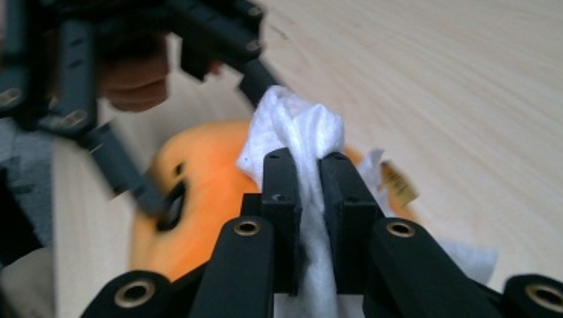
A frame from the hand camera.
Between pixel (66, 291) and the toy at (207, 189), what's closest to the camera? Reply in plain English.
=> That would be the toy at (207, 189).
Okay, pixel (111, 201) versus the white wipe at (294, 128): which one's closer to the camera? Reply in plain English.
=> The white wipe at (294, 128), by the look of it.
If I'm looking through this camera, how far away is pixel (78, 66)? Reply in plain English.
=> 12.5 centimeters or so.
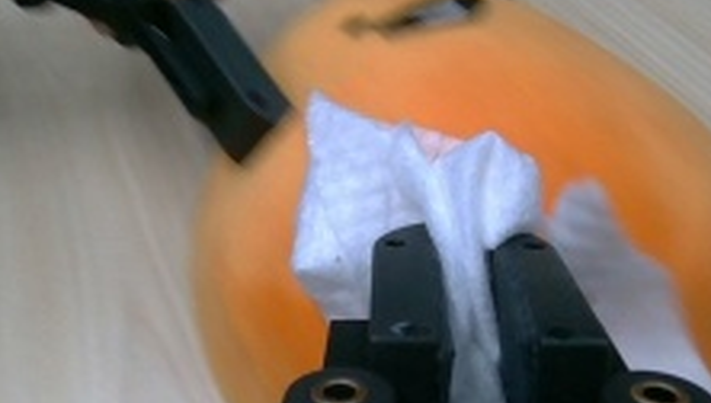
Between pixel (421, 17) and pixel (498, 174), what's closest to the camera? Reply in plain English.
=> That would be pixel (498, 174).
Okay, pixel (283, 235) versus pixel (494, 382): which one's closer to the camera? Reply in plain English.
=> Pixel (494, 382), by the look of it.
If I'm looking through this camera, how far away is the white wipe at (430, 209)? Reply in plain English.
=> 9.9 centimeters or so.
